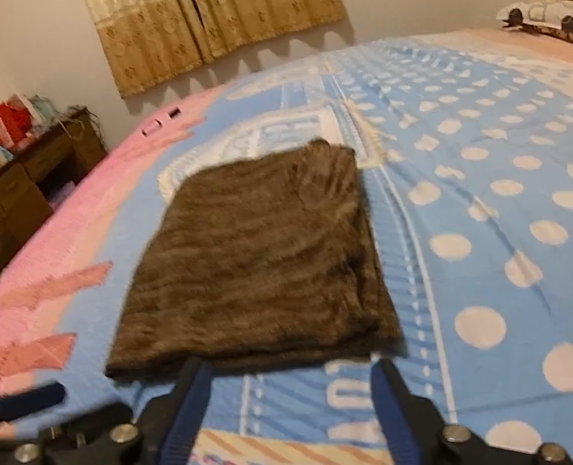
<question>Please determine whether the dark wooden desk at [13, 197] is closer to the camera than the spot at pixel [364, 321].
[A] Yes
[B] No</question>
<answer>B</answer>
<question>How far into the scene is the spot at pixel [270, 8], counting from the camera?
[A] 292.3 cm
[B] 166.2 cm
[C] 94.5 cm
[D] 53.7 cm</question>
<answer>B</answer>
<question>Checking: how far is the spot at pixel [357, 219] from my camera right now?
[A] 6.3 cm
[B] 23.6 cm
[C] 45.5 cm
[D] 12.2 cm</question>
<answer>B</answer>
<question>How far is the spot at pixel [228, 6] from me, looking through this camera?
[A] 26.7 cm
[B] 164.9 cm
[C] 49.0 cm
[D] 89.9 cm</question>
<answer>B</answer>
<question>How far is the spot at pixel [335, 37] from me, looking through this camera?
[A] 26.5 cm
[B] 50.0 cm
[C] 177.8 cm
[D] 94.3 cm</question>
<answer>C</answer>
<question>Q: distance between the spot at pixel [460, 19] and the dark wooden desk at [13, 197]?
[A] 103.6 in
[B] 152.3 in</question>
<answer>A</answer>
